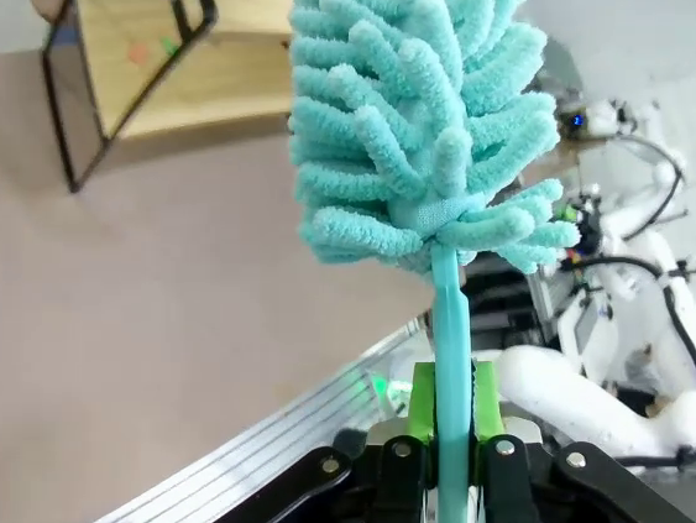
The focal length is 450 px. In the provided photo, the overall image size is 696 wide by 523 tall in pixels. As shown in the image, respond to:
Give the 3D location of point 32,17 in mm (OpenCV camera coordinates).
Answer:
(-1118, -879, 1145)

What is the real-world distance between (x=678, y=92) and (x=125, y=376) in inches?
140.26

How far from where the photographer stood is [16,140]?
42.6cm

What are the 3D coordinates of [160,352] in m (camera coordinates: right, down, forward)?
(-0.239, 0.116, 0.528)

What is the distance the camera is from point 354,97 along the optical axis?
0.121 metres

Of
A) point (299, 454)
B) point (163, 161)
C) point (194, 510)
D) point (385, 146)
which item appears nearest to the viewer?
point (385, 146)

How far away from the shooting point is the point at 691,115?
2.422 m

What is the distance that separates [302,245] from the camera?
28.73 inches

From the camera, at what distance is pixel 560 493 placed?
0.284ft

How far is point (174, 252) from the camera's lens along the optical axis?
22.35 inches

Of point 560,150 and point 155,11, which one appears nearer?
point 155,11

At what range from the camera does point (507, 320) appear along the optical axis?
2.016 metres

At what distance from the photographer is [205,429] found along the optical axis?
0.552m

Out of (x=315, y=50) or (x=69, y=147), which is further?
(x=69, y=147)

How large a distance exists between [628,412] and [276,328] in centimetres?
63.6

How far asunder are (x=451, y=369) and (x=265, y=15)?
568 millimetres

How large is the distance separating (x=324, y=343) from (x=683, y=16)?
3.396 metres

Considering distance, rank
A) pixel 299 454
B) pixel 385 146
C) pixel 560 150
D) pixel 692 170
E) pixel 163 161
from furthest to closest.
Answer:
pixel 692 170
pixel 560 150
pixel 299 454
pixel 163 161
pixel 385 146

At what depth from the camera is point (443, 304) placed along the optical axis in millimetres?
122

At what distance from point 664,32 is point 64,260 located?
11.899ft

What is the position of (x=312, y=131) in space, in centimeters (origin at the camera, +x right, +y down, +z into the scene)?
(-1.1, -3.9, 12.9)

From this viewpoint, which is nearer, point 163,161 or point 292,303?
point 163,161

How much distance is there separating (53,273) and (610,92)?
3.562m
